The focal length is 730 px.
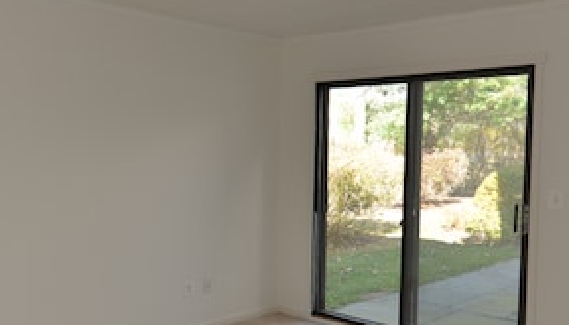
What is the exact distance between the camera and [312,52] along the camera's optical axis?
231 inches

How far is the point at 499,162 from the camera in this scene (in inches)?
190

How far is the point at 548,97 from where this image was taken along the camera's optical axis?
15.0 ft

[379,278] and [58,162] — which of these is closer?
[58,162]

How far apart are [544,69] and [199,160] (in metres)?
2.36

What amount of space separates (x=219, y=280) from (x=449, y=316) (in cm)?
171

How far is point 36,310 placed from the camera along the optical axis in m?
4.28

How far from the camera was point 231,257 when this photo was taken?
5669mm

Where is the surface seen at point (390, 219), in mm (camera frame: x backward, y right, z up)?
(-5432, 772, -425)

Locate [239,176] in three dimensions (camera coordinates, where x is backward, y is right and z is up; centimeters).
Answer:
(-573, -36, -11)

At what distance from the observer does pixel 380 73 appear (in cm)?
539

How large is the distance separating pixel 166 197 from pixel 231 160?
73 cm

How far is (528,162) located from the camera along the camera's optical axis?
184 inches

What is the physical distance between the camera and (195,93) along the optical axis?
533cm

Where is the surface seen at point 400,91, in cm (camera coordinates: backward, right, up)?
(-537, 82, 49)

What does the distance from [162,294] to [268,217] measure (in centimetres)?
128

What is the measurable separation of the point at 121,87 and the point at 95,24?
423 millimetres

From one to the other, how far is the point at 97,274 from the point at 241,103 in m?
1.82

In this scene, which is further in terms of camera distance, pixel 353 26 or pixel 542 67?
pixel 353 26

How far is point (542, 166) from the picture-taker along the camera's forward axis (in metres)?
4.58
